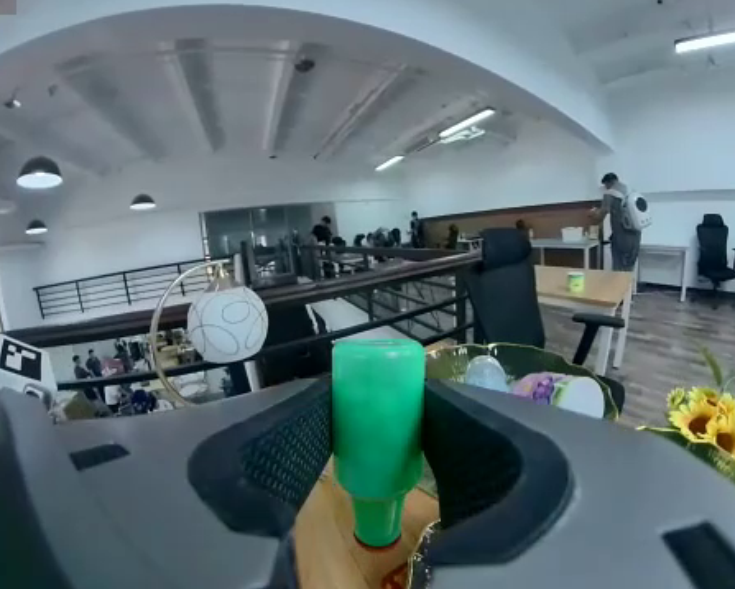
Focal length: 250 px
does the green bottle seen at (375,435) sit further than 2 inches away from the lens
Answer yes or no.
yes
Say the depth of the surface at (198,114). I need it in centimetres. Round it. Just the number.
308
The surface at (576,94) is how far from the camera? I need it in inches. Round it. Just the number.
66
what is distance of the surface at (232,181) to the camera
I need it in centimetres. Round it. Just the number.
490
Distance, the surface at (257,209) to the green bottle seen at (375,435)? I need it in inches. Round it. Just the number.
242
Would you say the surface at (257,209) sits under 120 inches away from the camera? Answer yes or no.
no
